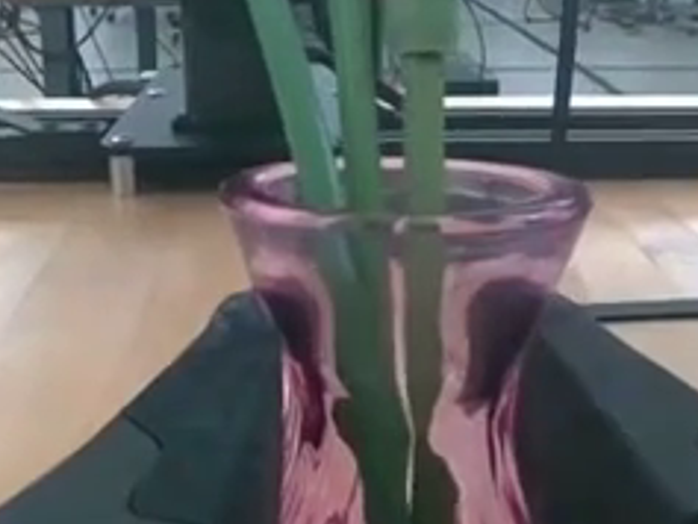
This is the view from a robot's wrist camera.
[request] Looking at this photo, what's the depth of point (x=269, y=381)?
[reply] 84 millimeters.
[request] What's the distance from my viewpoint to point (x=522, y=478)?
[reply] 96 millimeters.
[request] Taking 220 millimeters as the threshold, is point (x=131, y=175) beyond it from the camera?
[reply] Yep.
